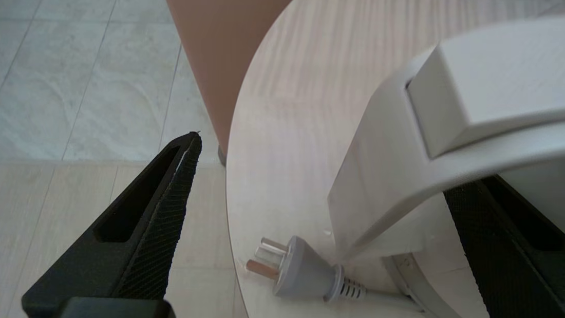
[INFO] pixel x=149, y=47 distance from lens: 131 centimeters
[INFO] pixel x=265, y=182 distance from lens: 25 centimeters
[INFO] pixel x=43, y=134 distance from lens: 115 centimeters
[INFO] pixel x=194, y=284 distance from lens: 95 centimeters
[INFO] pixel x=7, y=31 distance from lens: 134 centimeters
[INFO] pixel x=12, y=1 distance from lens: 140 centimeters
